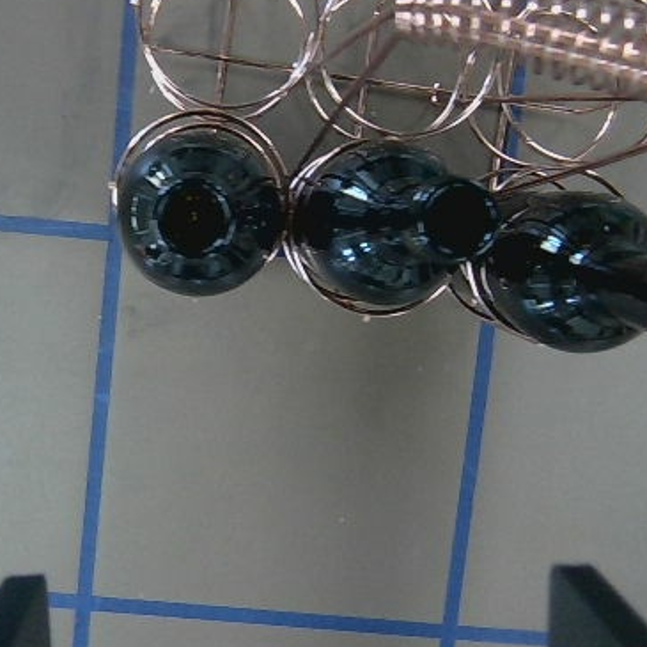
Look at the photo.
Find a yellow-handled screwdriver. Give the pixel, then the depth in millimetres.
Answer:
I don't see a yellow-handled screwdriver.
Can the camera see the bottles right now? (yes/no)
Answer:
Yes.
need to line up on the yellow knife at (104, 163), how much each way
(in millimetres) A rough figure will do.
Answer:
I can't see the yellow knife here.
